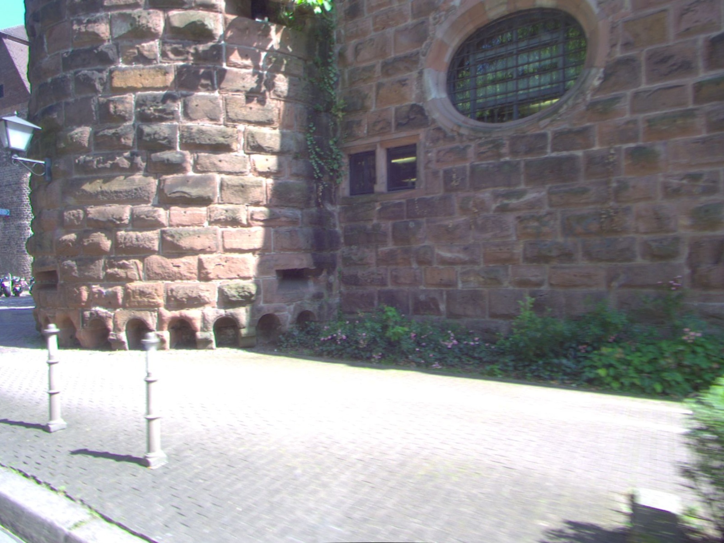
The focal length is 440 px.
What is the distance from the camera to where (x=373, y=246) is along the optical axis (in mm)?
8330

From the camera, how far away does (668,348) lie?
5.10 metres

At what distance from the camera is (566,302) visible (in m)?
6.53

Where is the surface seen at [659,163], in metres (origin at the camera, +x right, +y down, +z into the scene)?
(3.97, -1.39, 5.83)

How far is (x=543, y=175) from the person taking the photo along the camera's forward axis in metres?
6.64

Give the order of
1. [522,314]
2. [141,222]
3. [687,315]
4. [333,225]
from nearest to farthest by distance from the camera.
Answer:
[687,315]
[522,314]
[141,222]
[333,225]

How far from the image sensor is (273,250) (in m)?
7.90

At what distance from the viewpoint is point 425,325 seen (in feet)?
25.3

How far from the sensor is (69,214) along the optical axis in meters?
7.76

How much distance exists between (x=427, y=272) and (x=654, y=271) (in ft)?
11.0

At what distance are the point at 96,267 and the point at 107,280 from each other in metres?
0.28

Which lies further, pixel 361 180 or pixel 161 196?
pixel 361 180

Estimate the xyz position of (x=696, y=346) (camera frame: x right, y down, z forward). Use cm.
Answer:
(377, 81, 487)

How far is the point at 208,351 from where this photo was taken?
7434 millimetres

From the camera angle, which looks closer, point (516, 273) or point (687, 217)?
point (687, 217)

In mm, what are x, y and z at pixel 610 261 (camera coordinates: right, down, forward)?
(3522, -134, 6178)

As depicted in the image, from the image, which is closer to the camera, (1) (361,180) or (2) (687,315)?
(2) (687,315)

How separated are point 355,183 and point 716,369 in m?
6.29

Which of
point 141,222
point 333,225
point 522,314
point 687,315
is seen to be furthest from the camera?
point 333,225

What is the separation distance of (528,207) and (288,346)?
4.62 m

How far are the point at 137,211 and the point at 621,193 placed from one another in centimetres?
738

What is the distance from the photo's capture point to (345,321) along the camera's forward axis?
863cm

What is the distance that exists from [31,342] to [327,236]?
5.79 metres
